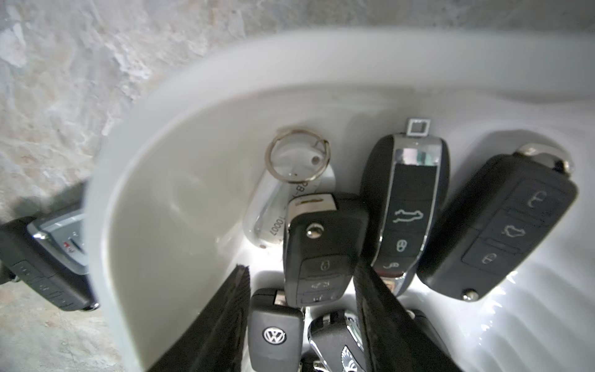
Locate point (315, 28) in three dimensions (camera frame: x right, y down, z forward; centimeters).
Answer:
(0.6, -6.0, 8.7)

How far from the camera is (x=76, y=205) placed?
0.115 metres

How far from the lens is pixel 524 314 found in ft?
0.337

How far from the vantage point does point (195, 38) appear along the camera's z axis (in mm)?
91

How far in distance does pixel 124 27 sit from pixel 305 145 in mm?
95

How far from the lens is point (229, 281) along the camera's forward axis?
0.079m

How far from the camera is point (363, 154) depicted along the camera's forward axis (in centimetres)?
8.6

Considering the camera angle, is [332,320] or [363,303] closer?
[363,303]

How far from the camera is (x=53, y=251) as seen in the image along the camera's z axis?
116 millimetres

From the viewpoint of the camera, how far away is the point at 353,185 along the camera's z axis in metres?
0.091

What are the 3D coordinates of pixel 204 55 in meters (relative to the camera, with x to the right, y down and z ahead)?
(-0.042, -0.053, 0.092)

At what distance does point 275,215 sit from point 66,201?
0.129 meters

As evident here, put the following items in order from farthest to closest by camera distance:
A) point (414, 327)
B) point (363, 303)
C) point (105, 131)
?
1. point (105, 131)
2. point (363, 303)
3. point (414, 327)

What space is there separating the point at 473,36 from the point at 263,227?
0.110 meters

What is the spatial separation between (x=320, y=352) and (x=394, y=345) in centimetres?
7.6

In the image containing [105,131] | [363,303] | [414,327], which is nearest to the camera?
[414,327]

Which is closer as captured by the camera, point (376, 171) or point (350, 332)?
point (376, 171)

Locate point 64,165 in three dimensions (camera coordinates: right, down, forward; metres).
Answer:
(-0.128, -0.010, 0.113)

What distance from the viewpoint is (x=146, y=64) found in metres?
0.095

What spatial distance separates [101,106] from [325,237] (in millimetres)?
122

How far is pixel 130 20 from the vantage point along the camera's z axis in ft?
0.296

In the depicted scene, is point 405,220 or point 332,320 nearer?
point 405,220

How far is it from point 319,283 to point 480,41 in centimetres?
10.8
